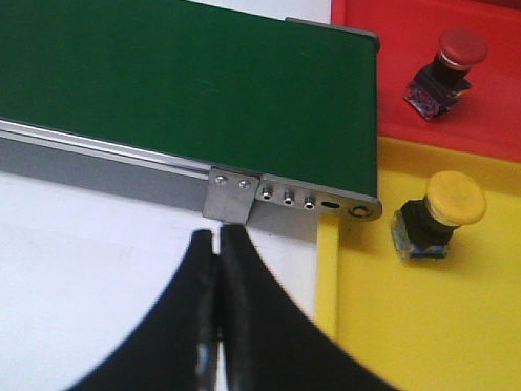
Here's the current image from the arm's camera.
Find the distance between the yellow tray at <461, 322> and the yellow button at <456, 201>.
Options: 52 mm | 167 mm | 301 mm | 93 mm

93 mm

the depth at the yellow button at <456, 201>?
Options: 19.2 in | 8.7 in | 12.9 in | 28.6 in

12.9 in

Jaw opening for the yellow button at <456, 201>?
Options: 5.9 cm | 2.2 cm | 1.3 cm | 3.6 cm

3.6 cm

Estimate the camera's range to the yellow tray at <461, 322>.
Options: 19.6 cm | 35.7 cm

35.7 cm

